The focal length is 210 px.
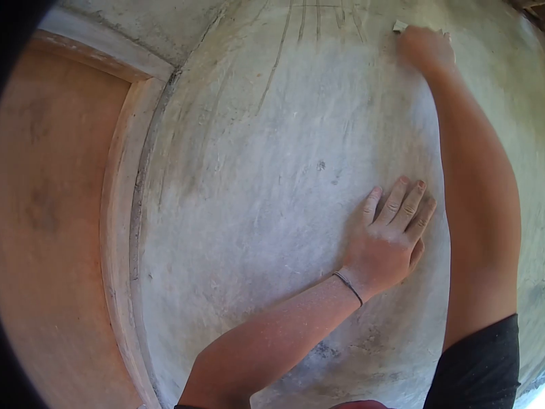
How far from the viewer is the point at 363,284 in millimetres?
204

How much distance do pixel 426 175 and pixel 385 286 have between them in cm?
14.8

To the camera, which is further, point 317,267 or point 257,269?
point 257,269

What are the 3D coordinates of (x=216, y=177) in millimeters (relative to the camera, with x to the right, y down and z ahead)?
(-88, -42, 317)

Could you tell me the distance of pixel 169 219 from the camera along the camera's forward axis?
14.10 inches

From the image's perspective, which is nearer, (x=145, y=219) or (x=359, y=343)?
(x=359, y=343)

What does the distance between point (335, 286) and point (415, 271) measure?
11.7 cm

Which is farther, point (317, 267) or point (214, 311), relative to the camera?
point (214, 311)

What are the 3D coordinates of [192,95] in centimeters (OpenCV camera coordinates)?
(-15.4, -20.0, 33.3)

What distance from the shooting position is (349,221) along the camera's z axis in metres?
0.250

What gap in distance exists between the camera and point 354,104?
24.2 centimetres

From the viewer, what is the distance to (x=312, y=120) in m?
0.263

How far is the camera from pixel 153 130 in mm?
353

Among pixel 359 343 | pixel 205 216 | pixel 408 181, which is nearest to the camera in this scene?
pixel 408 181

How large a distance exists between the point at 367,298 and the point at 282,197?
166 mm

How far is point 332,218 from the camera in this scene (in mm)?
257

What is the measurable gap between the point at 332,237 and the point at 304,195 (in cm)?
6.5

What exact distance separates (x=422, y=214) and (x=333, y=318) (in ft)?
0.507

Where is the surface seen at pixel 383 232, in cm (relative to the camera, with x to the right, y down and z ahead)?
(11.8, 3.0, 20.0)

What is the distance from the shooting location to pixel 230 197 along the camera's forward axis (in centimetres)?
30.9

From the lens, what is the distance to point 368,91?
234 mm

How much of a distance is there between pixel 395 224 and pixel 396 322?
156 millimetres

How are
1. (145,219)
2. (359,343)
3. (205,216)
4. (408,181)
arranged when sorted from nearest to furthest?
(408,181), (359,343), (205,216), (145,219)
